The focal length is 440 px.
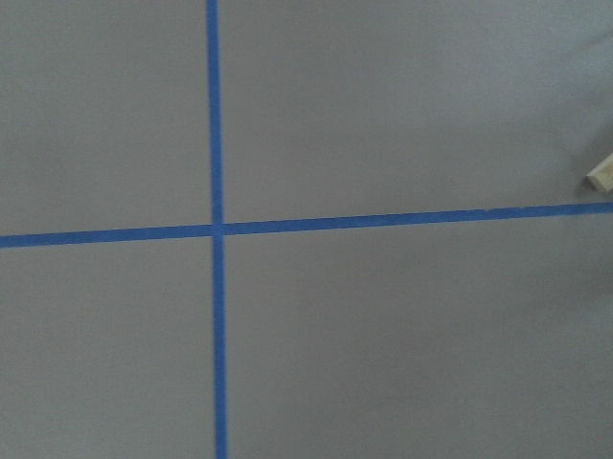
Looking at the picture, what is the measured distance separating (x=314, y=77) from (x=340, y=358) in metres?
0.25

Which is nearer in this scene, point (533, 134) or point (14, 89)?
point (14, 89)

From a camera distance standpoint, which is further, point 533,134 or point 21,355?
point 533,134

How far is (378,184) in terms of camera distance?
15.44 inches

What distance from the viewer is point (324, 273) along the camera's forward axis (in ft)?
1.26

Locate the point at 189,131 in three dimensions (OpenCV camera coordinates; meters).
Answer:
(-0.101, -0.086, 0.381)

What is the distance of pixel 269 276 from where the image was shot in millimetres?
381

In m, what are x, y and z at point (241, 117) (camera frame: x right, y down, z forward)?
(-0.056, -0.099, 0.385)

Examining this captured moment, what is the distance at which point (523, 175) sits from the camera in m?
0.40

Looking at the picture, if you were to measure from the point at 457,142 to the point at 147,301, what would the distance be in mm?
303

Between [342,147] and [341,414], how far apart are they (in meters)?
0.23

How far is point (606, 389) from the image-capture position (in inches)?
15.79

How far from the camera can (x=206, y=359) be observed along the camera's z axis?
374 millimetres

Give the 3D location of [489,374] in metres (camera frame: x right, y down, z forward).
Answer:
(0.162, 0.127, 0.393)

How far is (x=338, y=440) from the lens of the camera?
38.0cm

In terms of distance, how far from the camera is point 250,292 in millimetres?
379

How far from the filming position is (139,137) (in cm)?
37.8

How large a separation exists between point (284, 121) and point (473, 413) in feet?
1.00

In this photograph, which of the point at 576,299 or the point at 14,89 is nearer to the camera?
the point at 14,89

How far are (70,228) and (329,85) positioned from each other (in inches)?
9.93

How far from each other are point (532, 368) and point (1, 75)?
52.4 cm
